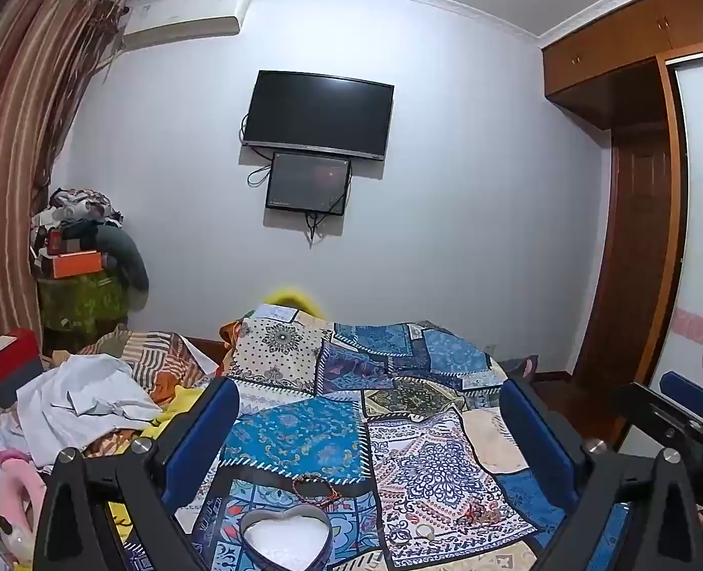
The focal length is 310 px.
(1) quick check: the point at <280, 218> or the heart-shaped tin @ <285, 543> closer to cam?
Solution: The heart-shaped tin @ <285, 543>
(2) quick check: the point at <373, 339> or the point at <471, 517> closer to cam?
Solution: The point at <471, 517>
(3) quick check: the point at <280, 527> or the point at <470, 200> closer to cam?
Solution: The point at <280, 527>
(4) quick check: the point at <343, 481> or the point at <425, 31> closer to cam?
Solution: The point at <343, 481>
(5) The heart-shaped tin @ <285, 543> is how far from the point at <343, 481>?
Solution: 5.9 inches
